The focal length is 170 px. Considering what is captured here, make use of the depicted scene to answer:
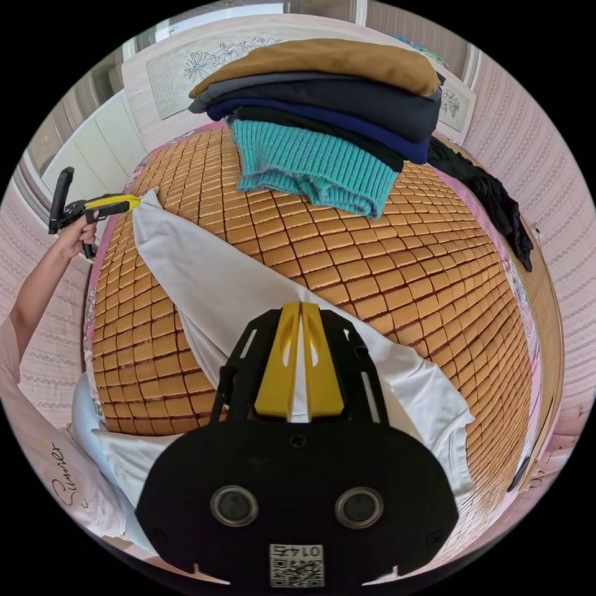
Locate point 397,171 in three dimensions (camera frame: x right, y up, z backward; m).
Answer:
(0.150, 0.202, -0.195)

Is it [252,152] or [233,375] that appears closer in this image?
[233,375]

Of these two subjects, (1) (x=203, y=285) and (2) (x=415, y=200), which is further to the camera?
(2) (x=415, y=200)

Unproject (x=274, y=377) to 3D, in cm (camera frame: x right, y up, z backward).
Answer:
(-1.1, -3.1, -7.0)

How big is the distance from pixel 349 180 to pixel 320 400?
0.243 m

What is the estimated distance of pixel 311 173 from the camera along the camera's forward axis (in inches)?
7.22

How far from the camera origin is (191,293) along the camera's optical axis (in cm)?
19.4

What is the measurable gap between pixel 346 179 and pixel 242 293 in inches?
7.78

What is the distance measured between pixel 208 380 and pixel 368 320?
198mm

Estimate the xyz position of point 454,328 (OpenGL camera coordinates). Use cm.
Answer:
(23.3, -3.6, -20.0)

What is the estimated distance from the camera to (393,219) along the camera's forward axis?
253 millimetres

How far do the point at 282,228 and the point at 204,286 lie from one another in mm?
132

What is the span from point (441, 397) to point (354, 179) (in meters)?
0.305

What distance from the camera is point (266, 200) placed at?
9.86 inches

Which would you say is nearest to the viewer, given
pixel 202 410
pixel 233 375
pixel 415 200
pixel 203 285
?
pixel 233 375

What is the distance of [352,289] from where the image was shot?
0.209 metres

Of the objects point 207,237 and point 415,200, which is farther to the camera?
point 415,200

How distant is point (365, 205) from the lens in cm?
21.3

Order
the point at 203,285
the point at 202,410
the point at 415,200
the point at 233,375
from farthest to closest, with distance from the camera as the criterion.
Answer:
the point at 415,200, the point at 203,285, the point at 202,410, the point at 233,375

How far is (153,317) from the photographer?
0.186 meters

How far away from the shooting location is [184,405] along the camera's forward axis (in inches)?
6.19

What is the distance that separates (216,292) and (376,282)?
0.202m

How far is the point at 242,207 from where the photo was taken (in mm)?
246
